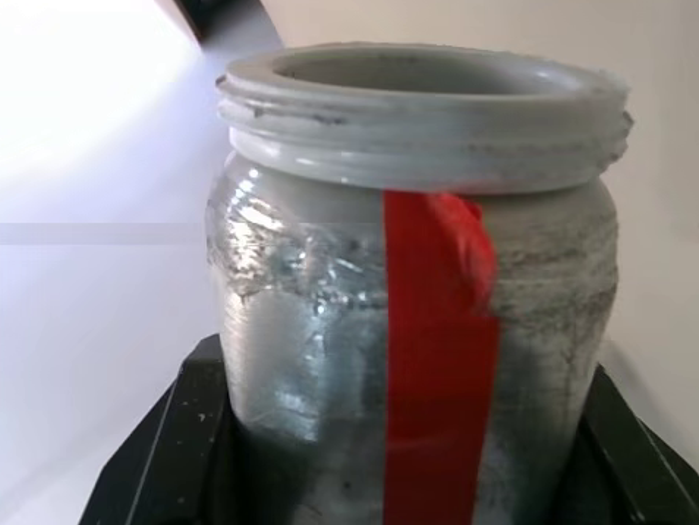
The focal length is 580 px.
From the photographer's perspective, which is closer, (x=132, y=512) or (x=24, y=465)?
(x=132, y=512)

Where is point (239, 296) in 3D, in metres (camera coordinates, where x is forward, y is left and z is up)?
(0.061, 0.012, -0.004)

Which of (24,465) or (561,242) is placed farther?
(24,465)

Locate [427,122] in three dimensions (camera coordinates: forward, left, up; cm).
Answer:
(5.3, -0.7, 1.3)

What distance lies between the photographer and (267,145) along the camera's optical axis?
58mm

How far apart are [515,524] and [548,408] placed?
1.6 cm

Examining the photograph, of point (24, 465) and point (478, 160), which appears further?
point (24, 465)

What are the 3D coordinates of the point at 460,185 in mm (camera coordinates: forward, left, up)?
(55, -10, 7)

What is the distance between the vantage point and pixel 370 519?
62 mm

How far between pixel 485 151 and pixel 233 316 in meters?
0.03

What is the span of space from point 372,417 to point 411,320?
0.036 feet

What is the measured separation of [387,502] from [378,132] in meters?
0.04

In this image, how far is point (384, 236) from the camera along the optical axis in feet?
0.18

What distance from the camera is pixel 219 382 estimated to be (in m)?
0.07

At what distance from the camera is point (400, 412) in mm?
57

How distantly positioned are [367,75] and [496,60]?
0.02 m

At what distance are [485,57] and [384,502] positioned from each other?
5.5cm

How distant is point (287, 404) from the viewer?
0.198 feet

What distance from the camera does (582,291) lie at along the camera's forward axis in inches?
2.28

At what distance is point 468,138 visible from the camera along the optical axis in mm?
54

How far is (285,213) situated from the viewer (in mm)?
58
